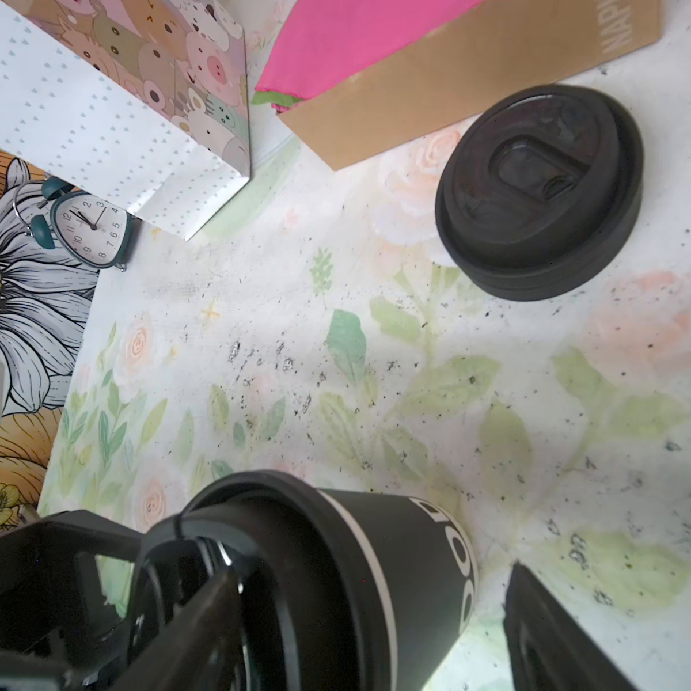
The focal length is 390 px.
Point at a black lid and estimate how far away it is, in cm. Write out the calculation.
Position in the image: (539, 188)
Opposite edges: (438, 186), (640, 198)
Size in the image = sqrt((640 - 438)^2 + (198 - 186)^2) = 202 px
Actual size: about 8.4 cm
Depth = focal length * actual size / size in the image = 390 * 8.4 / 202 = 16.2 cm
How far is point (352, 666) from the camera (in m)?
0.09
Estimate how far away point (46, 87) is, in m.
0.27
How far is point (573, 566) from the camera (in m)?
0.16
